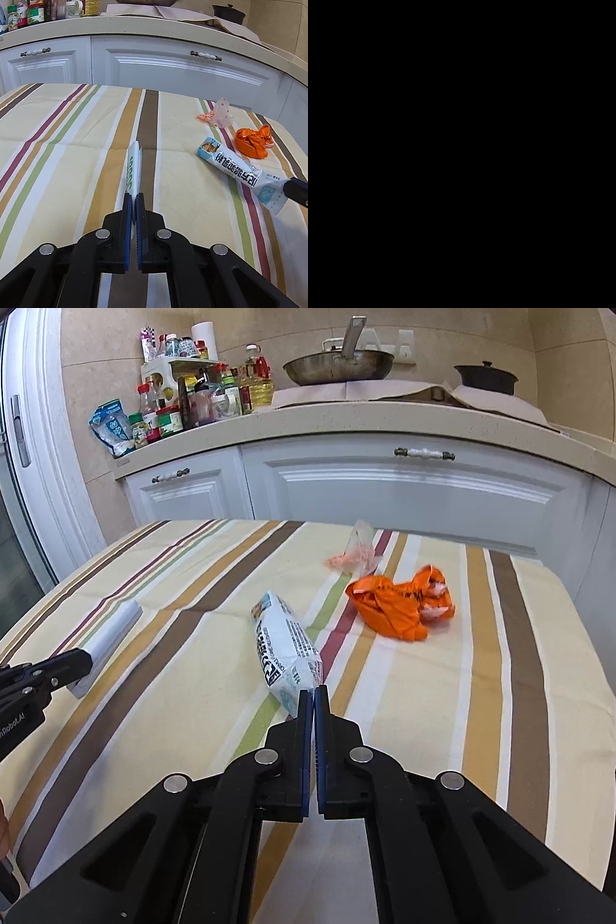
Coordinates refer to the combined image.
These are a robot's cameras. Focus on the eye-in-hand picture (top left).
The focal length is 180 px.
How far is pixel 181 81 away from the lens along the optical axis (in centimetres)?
60.7

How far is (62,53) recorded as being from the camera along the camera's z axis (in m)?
0.473

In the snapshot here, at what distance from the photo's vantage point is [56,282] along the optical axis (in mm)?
53

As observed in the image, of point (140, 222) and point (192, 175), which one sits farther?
point (192, 175)

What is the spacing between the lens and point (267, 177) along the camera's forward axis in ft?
0.564

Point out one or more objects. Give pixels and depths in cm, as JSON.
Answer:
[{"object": "flat white wrapper", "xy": [133, 167], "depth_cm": 14.5}, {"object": "bench", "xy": [18, 171], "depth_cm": 18.0}]

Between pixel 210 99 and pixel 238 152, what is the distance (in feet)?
1.498

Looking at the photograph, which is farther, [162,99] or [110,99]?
[162,99]

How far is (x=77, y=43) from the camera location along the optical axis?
0.463m

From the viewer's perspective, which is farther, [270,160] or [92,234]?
[270,160]

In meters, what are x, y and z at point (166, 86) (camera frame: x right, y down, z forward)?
(0.048, -0.244, 0.615)

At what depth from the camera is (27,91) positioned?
0.357 metres

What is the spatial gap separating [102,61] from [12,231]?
0.568 m

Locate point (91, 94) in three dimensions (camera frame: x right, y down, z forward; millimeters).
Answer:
(-135, -131, 360)

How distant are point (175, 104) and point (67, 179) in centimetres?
26.5

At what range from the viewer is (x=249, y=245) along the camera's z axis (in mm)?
152

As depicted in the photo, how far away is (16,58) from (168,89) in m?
0.585

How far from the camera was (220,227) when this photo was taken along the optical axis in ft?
0.550
